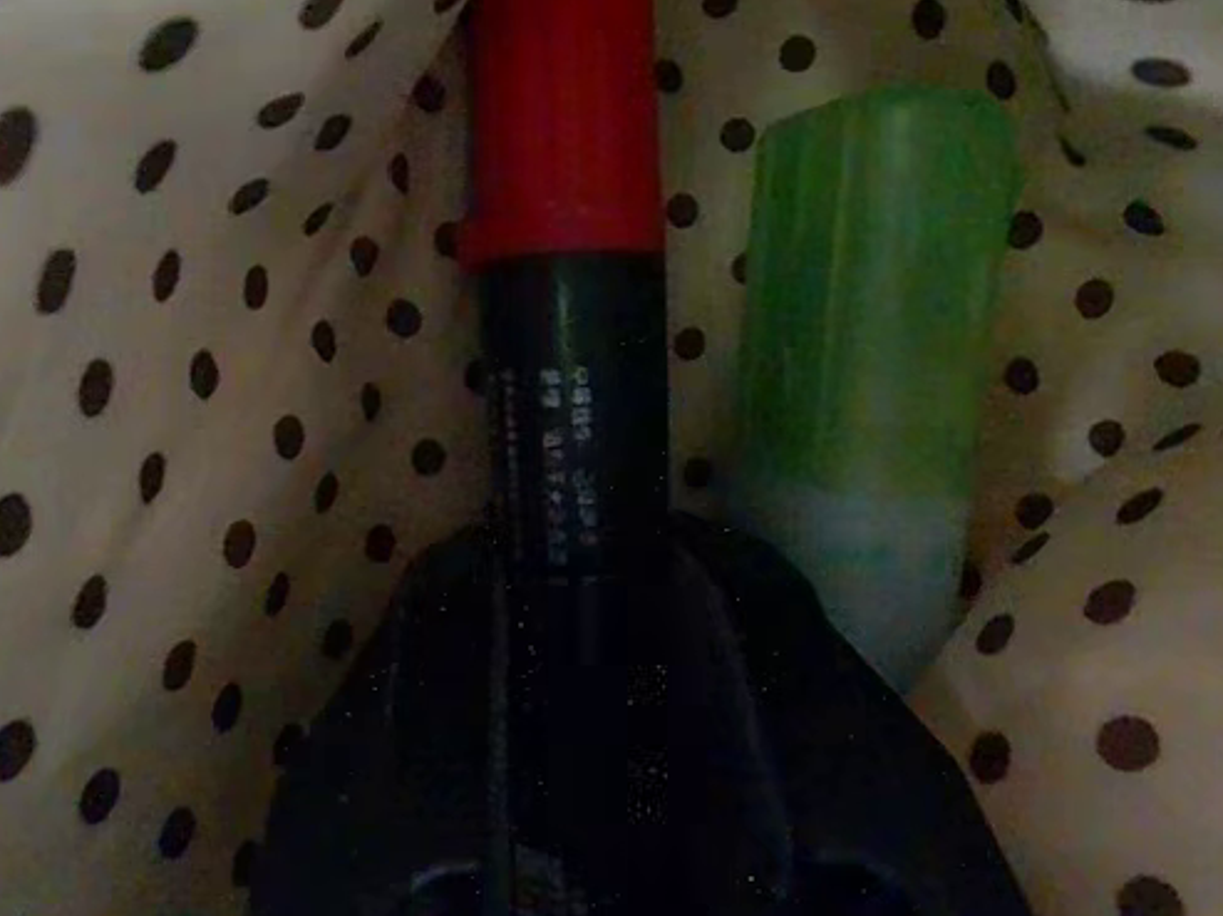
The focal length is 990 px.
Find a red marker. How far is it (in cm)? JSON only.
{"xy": [564, 246], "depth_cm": 9.2}
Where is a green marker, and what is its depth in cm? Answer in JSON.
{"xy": [869, 343], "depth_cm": 9.1}
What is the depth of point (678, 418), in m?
0.110
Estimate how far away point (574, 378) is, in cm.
9.4
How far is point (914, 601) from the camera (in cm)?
9.3
